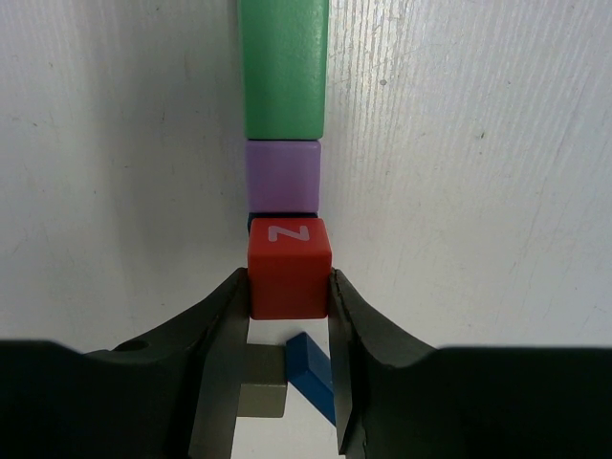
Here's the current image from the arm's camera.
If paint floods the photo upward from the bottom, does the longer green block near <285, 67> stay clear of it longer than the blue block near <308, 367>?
yes

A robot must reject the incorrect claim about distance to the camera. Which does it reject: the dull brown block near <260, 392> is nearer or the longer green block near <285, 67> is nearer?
the dull brown block is nearer

